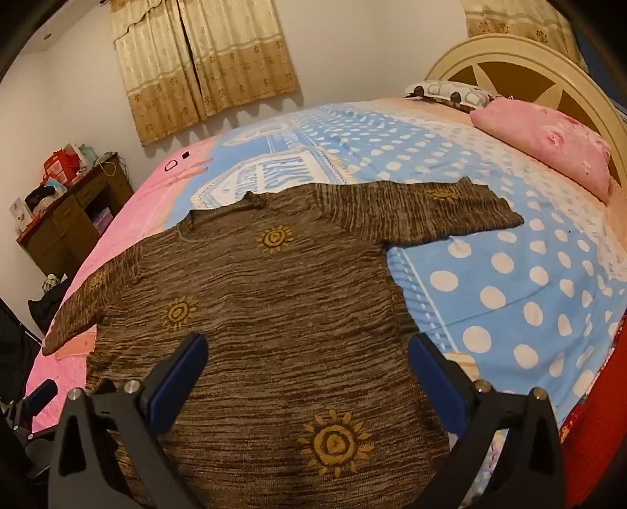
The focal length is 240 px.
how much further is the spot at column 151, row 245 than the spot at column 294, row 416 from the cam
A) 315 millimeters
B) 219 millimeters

B

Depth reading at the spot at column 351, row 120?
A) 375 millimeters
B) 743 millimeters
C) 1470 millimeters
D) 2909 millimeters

B

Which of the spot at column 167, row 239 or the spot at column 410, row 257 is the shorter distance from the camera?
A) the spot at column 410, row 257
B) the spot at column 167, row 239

A

